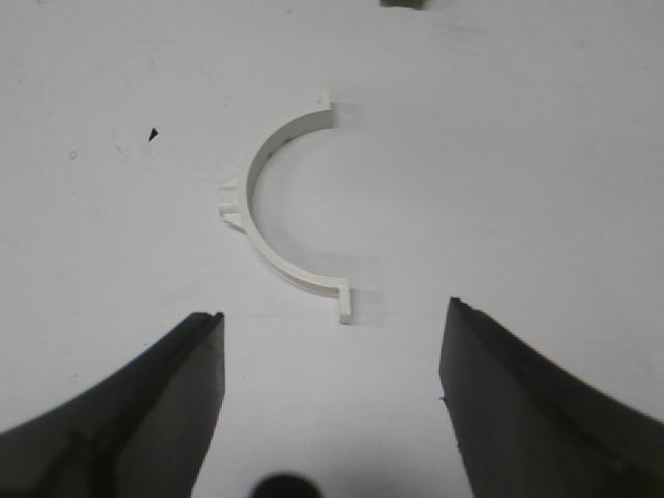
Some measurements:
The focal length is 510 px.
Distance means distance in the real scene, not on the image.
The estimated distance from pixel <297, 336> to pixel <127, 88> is 206 mm.
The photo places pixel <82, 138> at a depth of 332 mm.
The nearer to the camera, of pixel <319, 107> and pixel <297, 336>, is pixel <297, 336>.
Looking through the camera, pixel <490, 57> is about 362 mm away.
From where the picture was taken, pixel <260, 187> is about 320 mm away.
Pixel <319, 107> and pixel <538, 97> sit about 150 mm from each other.
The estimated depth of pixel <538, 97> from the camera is 349 mm.
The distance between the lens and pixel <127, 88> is 348 mm.
